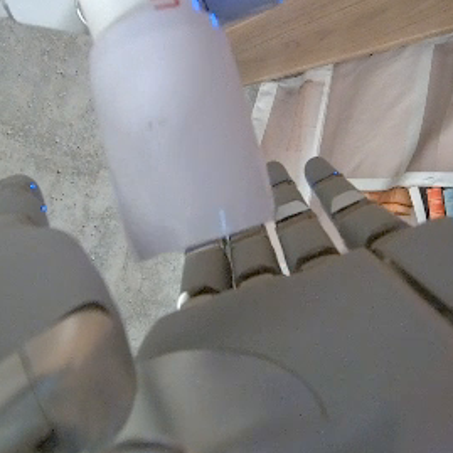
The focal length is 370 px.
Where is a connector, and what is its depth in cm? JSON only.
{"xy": [162, 111], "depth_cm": 7.5}
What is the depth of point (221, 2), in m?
0.098
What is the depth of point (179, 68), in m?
0.077
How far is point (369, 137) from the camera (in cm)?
60.4
